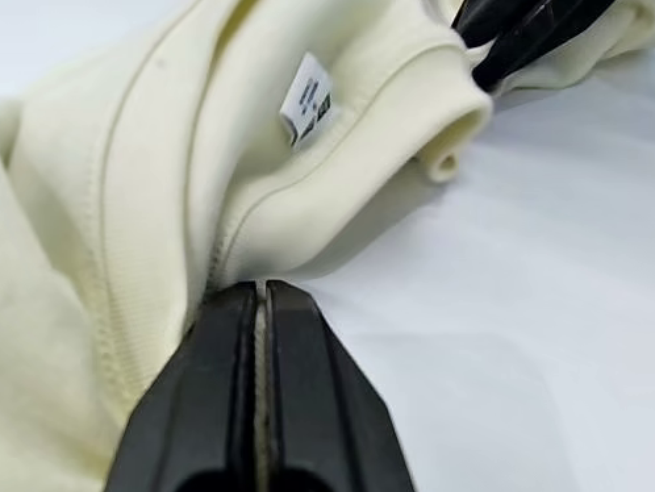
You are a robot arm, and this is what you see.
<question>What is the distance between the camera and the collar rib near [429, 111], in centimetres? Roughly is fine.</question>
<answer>11 cm</answer>
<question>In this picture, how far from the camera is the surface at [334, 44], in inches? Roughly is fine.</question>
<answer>4 in</answer>
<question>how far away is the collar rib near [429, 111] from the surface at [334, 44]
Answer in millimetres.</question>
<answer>29 mm</answer>
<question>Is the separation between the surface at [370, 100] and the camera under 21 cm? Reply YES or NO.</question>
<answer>YES</answer>
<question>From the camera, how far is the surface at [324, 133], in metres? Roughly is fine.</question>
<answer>0.11 m</answer>
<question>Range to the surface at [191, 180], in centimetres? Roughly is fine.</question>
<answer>8 cm</answer>
